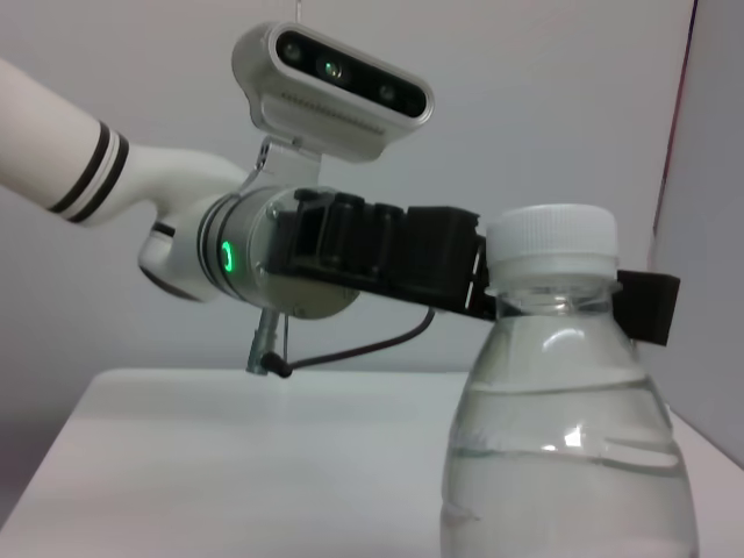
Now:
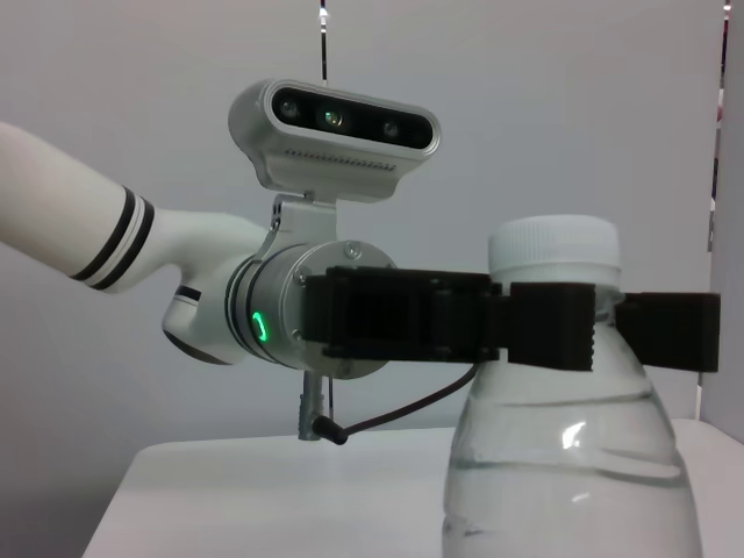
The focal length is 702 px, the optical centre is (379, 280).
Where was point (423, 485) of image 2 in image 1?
[365, 423]
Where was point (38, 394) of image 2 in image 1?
out of view
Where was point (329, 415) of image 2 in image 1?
[281, 353]
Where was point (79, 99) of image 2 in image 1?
[50, 22]
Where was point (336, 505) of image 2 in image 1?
[282, 436]
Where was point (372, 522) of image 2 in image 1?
[313, 454]
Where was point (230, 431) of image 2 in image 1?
[187, 361]
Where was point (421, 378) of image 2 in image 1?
[373, 323]
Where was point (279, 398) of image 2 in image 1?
[236, 332]
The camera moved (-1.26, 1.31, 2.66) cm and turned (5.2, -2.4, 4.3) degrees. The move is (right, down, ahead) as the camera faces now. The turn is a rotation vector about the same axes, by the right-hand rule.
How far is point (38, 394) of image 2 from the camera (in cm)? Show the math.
Match in image 1: out of view, so can't triangulate
Estimated depth ≈ 70.4 cm
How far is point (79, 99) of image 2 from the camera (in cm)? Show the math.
Match in image 1: (50, 22)
Lens distortion: small
With the camera's turn undone = (50, 22) rotated by (-5.2, 2.4, -4.3) degrees = (78, 119)
Parallax in y = 119 - 99 = 20 px
Pixels from centre = 119 - 280 = -161 px
Depth = (focal length × move down - pixels from centre × move ahead) / parallax = (702 × 1.31 - (-161) × 2.66) / 20 = (919.62 - (-428.26)) / 20 = 1347.88 / 20 = 67.4 cm
